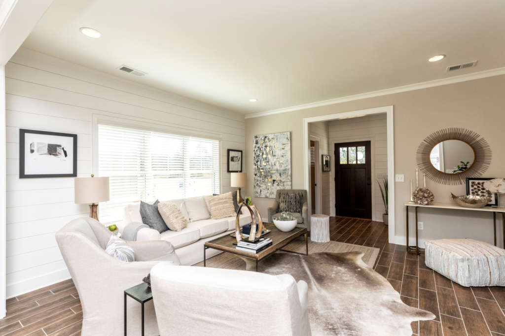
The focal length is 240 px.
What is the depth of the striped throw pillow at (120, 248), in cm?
193.4
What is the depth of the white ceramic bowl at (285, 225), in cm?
343.8
